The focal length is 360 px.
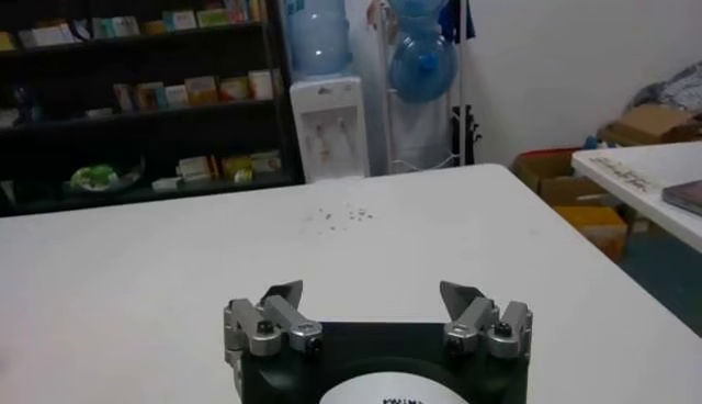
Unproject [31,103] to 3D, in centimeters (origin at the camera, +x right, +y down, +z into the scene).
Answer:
(-149.1, -47.0, 166.1)

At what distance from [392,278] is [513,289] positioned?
134mm

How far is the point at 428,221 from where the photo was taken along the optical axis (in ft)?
1.793

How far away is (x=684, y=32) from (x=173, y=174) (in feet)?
8.832

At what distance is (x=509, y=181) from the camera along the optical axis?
2.074 feet

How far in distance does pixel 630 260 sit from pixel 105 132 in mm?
2618

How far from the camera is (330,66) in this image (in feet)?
5.027

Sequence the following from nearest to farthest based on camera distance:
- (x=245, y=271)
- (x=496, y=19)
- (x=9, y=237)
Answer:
(x=245, y=271)
(x=9, y=237)
(x=496, y=19)

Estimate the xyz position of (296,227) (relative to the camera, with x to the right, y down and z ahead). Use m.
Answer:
(-0.093, 0.034, 0.580)

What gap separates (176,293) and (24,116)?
1857mm

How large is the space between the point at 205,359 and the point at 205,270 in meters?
0.166

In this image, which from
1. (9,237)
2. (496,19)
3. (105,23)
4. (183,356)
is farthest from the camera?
(496,19)

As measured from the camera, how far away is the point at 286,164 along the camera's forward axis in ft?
5.968

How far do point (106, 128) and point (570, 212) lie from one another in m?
2.360

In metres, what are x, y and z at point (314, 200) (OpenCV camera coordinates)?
(-0.074, -0.010, 0.663)

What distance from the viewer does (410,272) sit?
43.9cm

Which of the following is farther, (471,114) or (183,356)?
(471,114)

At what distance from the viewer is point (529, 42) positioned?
175.9cm

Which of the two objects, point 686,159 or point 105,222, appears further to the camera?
point 105,222

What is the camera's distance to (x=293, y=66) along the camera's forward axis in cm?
157.3

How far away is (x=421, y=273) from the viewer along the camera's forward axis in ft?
1.423

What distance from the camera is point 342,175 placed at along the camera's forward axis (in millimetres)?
1660

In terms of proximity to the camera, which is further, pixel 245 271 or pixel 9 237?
pixel 9 237
